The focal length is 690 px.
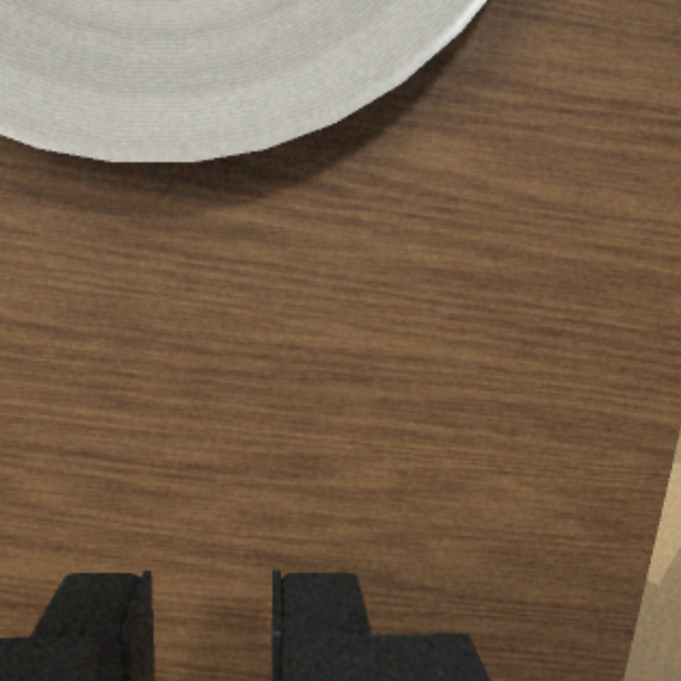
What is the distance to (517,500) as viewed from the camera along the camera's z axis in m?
0.194

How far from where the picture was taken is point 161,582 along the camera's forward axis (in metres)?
0.187

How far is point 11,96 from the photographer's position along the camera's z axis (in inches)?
5.90

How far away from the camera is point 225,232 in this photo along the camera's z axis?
0.577 ft

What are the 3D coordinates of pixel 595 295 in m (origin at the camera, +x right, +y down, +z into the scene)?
(0.067, -0.012, 0.188)

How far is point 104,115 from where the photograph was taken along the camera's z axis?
0.153 meters

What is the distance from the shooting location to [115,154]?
0.497 ft

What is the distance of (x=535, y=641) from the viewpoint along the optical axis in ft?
0.657

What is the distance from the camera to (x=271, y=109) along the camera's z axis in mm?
156

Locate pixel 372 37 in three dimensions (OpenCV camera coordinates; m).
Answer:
(0.007, -0.067, 0.157)

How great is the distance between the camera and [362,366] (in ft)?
0.604
